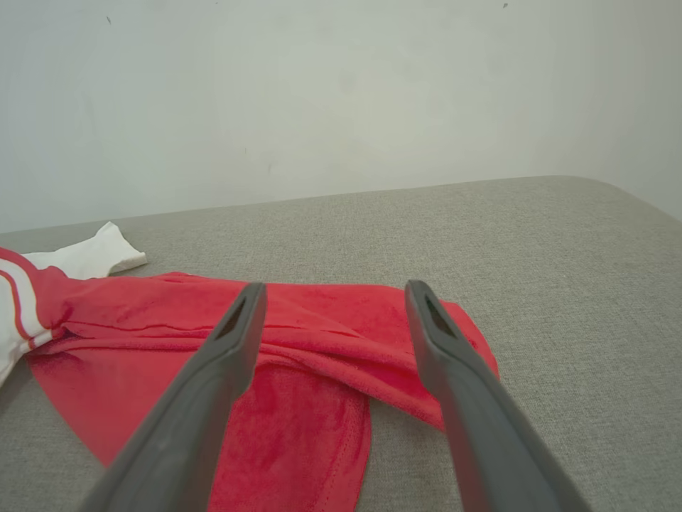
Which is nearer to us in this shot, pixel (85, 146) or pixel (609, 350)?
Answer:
pixel (609, 350)
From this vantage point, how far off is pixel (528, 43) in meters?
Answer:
around 0.519 meters
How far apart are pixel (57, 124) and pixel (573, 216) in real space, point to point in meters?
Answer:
around 0.766 meters
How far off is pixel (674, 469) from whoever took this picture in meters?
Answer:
around 0.142 meters
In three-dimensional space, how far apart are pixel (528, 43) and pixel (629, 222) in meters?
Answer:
around 0.337 meters
